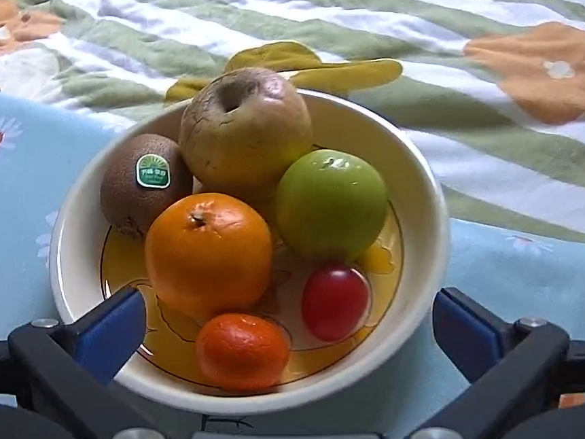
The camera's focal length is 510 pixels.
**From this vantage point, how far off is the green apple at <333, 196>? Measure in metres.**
0.226 m

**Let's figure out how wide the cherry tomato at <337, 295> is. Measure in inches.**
1.2 in

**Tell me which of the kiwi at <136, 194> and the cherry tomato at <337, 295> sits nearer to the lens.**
the cherry tomato

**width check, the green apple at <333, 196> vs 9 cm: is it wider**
nope

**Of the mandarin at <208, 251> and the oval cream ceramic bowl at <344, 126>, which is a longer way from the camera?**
the oval cream ceramic bowl

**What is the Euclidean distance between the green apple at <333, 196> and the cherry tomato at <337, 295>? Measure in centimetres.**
4.4 cm

